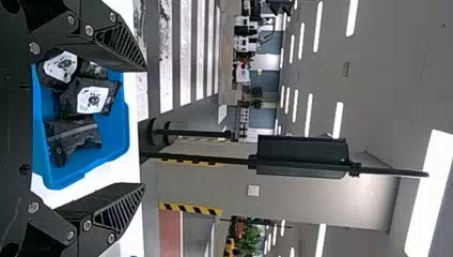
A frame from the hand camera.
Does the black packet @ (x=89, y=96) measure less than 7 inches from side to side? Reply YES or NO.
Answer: YES
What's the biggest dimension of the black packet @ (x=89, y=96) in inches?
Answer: ~4 inches
